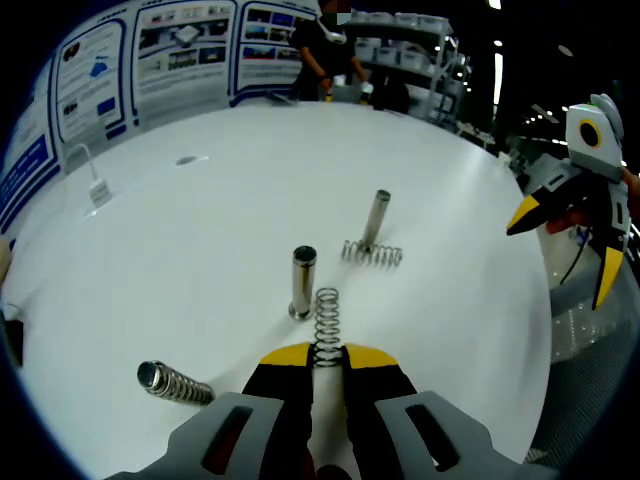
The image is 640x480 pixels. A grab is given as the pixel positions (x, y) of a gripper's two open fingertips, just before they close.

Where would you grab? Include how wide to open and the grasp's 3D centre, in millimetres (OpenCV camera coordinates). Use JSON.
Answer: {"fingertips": [[347, 227], [399, 227]], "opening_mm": 48, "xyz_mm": [42, -15, 170]}

